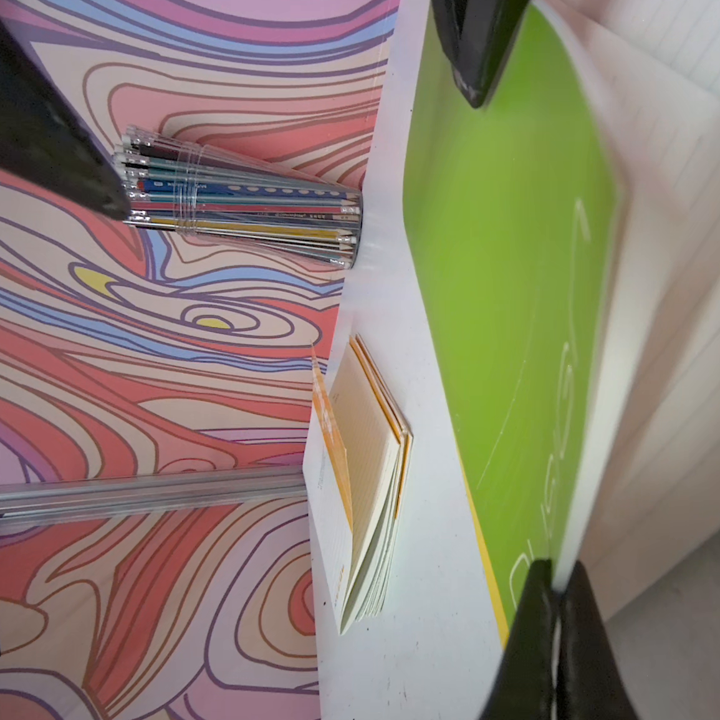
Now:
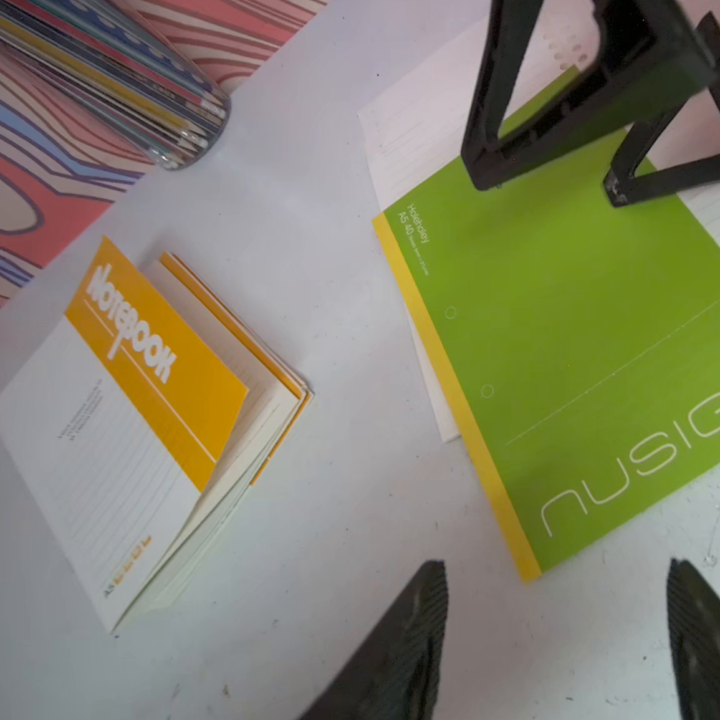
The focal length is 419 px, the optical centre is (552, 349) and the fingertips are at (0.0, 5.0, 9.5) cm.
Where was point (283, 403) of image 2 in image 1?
[393, 446]
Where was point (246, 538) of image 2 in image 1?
[398, 564]
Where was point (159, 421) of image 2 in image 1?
[340, 476]
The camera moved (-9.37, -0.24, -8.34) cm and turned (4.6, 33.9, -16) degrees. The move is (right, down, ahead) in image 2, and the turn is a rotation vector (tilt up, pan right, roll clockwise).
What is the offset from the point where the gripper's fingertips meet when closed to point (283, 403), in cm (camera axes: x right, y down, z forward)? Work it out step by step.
Match in image 1: (393, 446)
Lens distortion: small
Without the rotation = (393, 446) rotated by (-4.6, -33.9, 16) degrees = (-101, 427)
Parallax in x = -101 - 283 = -384 px
Pixels from centre = -101 - 552 = -653 px
Depth = (focal length * move right - pixels from centre * move ahead) / parallax = (419 * (-9.37) - (-653) * (-8.34)) / (-384) = (-3926.03 - 5446.02) / (-384) = -9372.05 / (-384) = 24.4 cm
Right of the camera ~ -15.7 cm
Down from the camera ~ 2.9 cm
From the fingertips = (right, down, depth) - fingertips = (-15.7, 2.9, 24.4) - (0.0, 5.0, 9.5) = (-15.7, -2.1, 14.9) cm
Between the fingers? no
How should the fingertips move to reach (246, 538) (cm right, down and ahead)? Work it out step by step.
Match in image 1: (398, 564)
Lens distortion: small
Without the rotation = (398, 564) rotated by (-4.6, -33.9, 16) degrees = (-189, 641)
Parallax in x = -189 - 246 = -435 px
Pixels from centre = -189 - 552 = -741 px
Depth = (focal length * move right - pixels from centre * move ahead) / parallax = (419 * (-9.37) - (-741) * (-8.34)) / (-435) = (-3926.03 - 6179.94) / (-435) = -10105.97 / (-435) = 23.2 cm
Right of the camera ~ -17.0 cm
Down from the camera ~ 9.8 cm
From the fingertips = (right, down, depth) - fingertips = (-17.0, 9.8, 23.2) - (0.0, 5.0, 9.5) = (-17.0, 4.8, 13.7) cm
Between the fingers? no
